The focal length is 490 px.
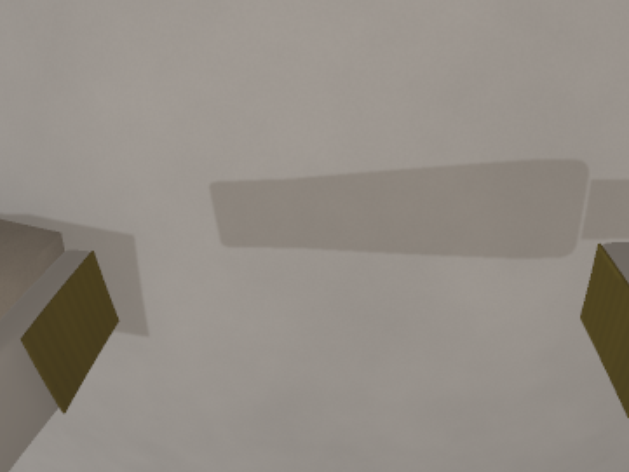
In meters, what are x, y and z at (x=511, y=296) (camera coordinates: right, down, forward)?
(0.057, 0.018, 0.133)

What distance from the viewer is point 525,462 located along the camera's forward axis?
0.177 m

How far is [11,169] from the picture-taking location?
0.439 feet

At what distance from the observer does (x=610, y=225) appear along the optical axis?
11.7 cm

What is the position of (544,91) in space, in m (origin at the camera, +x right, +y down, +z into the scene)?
(0.054, -0.034, 0.102)

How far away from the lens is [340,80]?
0.108 metres

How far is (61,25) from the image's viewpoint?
0.356ft

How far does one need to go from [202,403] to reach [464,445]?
102mm

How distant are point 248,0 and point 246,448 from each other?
16.6 cm

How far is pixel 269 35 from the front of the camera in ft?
0.344

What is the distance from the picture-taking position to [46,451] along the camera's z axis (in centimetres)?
22.7

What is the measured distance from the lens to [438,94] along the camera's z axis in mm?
106

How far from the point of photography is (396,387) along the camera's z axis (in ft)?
0.518

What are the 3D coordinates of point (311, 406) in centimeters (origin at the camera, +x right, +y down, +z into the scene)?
(-0.2, 6.1, 16.8)
